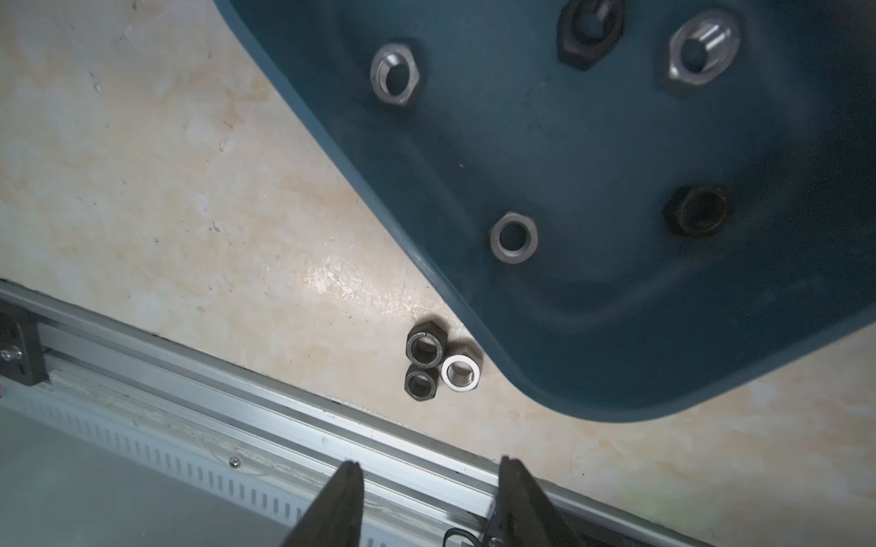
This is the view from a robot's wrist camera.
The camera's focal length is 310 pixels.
Between the silver metal nut near (512, 251) and the black nut near (585, 44), which lies closer to the gripper fingers?
the silver metal nut
